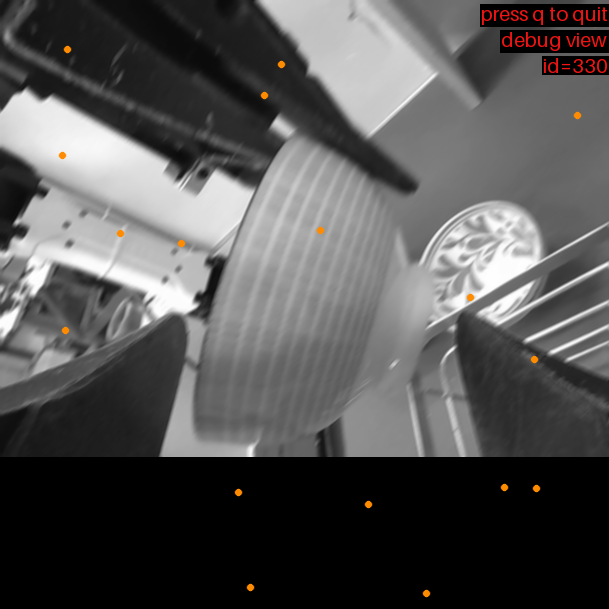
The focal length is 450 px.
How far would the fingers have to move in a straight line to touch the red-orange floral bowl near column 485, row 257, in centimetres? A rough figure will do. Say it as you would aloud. thirty centimetres
